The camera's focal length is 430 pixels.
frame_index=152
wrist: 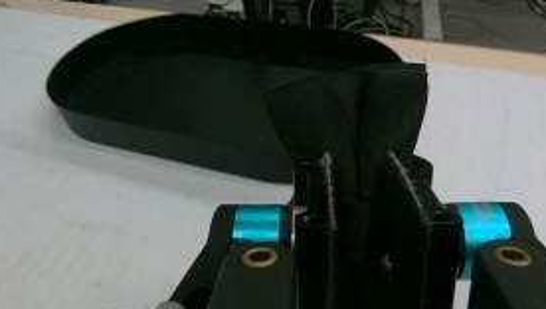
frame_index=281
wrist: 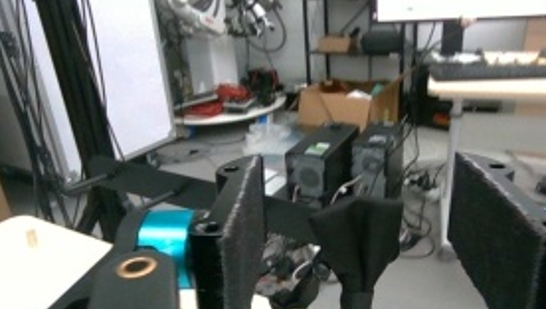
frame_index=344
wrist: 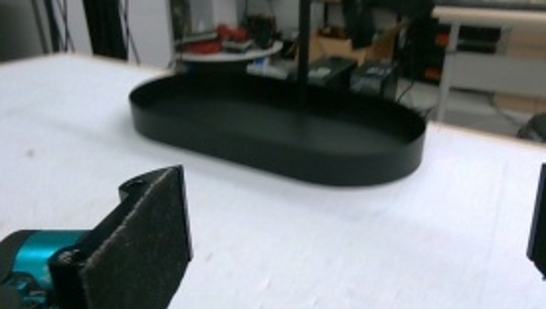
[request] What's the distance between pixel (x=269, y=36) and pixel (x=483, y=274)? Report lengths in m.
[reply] 3.185 meters.
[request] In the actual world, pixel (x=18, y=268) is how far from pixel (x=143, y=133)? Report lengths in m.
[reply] 0.351 meters.
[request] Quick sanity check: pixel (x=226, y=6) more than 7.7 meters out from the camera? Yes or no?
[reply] No.
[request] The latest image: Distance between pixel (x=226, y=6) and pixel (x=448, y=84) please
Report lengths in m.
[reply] 1.906 meters.
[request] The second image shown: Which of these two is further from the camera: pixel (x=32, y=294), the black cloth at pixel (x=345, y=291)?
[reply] Pixel (x=32, y=294).
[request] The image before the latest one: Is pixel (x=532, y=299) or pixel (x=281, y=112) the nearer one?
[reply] Pixel (x=532, y=299).
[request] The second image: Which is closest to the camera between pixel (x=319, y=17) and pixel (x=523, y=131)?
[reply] Pixel (x=523, y=131).
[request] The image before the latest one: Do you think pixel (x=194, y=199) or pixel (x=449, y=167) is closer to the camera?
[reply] Pixel (x=194, y=199).
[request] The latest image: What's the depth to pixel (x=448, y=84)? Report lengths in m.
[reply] 1.774 meters.
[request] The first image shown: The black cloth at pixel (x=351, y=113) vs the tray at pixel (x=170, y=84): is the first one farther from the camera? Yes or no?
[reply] No.
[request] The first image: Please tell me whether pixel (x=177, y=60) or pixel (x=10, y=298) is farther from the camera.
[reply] Pixel (x=177, y=60).
